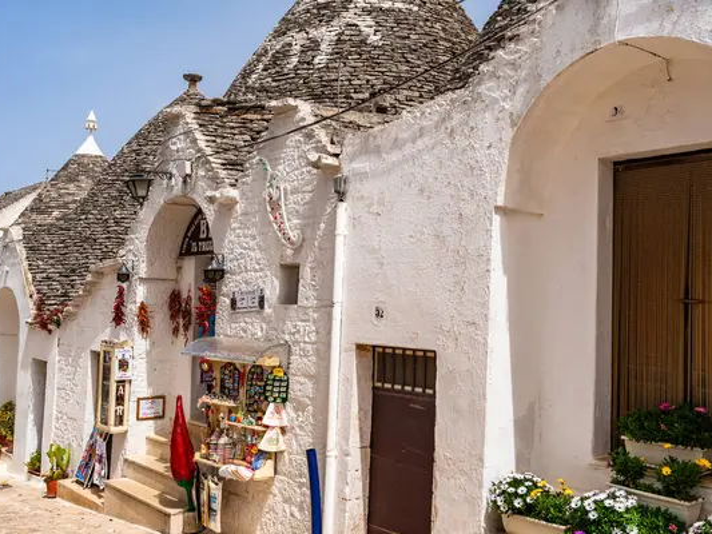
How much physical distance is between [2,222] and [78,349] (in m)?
13.9

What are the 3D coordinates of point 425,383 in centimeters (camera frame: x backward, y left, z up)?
(-721, -63, -105)

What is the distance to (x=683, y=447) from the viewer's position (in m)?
5.45

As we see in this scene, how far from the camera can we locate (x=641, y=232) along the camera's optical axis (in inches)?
243

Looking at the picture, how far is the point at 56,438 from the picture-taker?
1396 centimetres

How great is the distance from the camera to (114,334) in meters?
12.6

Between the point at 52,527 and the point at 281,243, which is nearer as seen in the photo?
the point at 281,243

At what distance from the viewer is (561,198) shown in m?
6.59

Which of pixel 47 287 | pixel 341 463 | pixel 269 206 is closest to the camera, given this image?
pixel 341 463

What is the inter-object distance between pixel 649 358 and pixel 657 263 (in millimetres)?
721

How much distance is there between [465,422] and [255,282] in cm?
373

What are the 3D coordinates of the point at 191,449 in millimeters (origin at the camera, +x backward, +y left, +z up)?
(-9960, 2040, -2265)

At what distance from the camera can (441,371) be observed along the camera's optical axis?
6692 millimetres

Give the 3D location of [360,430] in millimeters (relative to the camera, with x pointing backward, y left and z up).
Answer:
(-7738, -39, -1583)

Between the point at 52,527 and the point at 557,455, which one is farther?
the point at 52,527

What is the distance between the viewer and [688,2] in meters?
5.02

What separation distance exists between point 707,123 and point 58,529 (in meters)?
9.28

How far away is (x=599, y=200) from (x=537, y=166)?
1.87ft

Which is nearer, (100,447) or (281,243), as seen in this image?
(281,243)

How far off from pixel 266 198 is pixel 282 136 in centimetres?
72

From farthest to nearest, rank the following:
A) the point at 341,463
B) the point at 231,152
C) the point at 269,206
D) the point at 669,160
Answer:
the point at 231,152 → the point at 269,206 → the point at 341,463 → the point at 669,160

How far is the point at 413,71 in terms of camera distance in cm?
1248

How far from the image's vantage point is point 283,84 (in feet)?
42.3
